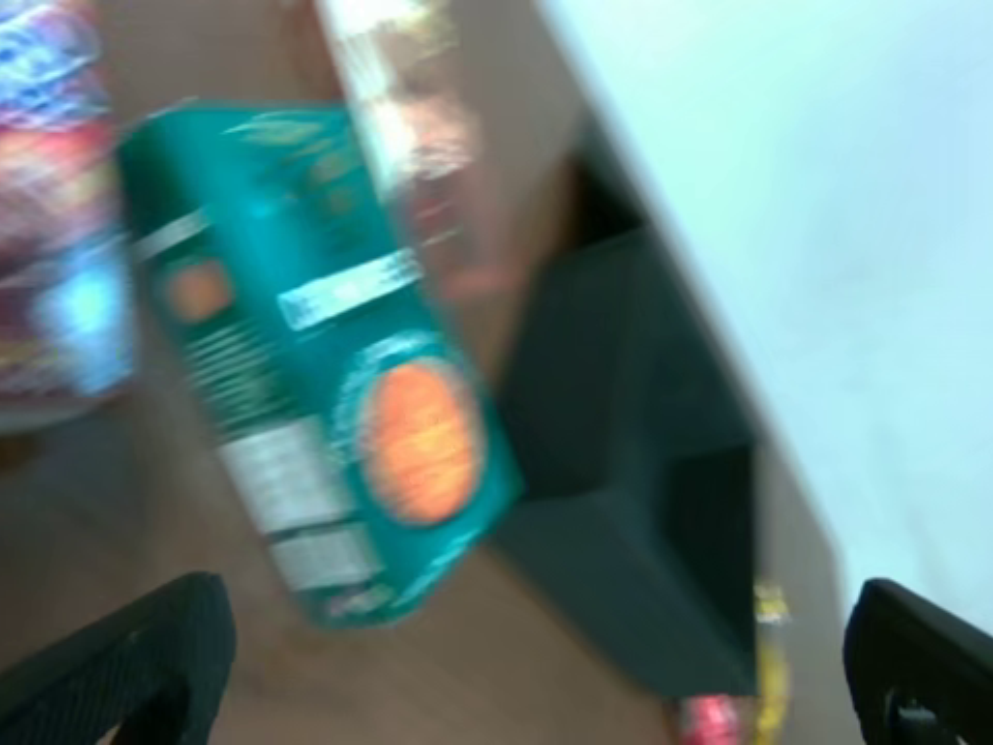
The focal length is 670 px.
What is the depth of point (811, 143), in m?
0.623
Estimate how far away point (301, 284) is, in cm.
20.5
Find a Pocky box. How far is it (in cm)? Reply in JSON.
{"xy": [367, 456], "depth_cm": 21.3}
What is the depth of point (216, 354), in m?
0.202
